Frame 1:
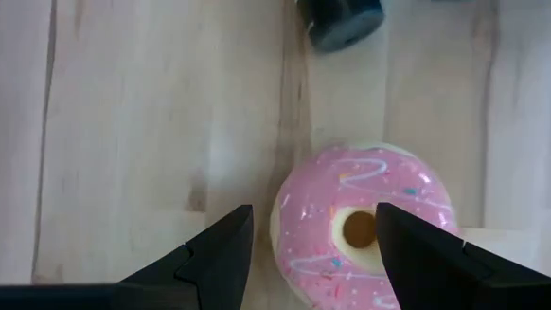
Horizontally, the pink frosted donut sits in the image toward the right.
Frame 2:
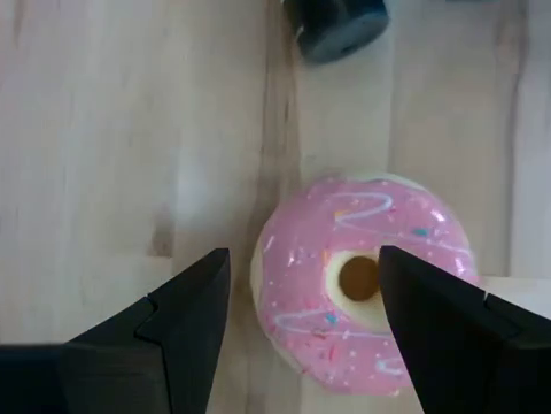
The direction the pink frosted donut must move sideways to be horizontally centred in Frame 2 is left.
